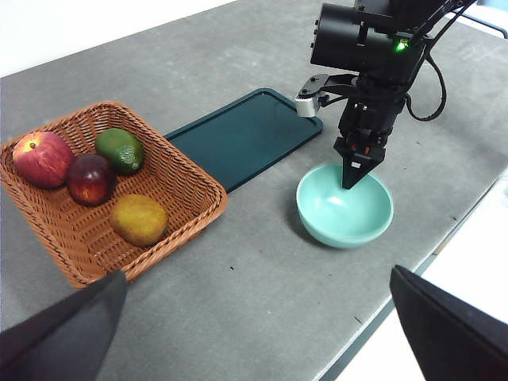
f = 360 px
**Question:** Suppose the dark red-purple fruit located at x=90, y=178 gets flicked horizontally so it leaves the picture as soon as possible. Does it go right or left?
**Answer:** Left

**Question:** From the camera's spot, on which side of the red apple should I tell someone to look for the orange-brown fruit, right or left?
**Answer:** Right

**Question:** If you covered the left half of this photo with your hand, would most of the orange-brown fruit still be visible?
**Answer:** No

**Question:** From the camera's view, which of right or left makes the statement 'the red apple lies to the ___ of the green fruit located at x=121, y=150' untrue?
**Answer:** Right

